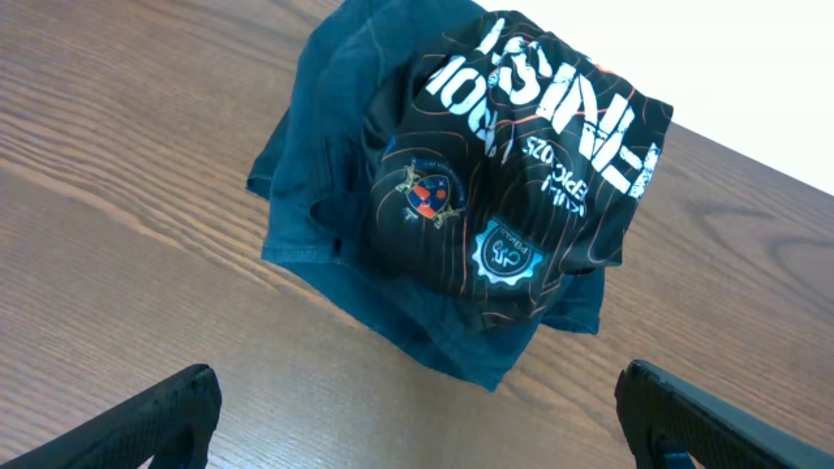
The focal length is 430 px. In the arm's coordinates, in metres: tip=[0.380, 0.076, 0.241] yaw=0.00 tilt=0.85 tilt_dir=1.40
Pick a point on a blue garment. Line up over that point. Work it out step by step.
Blue garment: pixel (308, 170)
Spot straight below the gripper: (355, 397)
Offset right in the picture ≈ -0.048 m
Offset up in the picture ≈ 0.150 m
Picture right, in the arm's axes = (cos(yaw), sin(yaw)) = (cos(0.00), sin(0.00)) = (1.000, 0.000)
Picture up, in the arm's axes = (-sin(yaw), cos(yaw)) = (0.000, 1.000)
Move = offset right × picture right + offset up × picture up = -0.048 × (1.000, 0.000) + 0.150 × (0.000, 1.000) = (-0.048, 0.150) m
Target = tip + move = (0.380, 0.076) + (-0.048, 0.150) = (0.332, 0.226) m
Distance to move = √((-0.048)² + 0.150²) = 0.157 m
Lined up to begin with (within 0.02 m)? 0.157 ≥ 0.02, so no
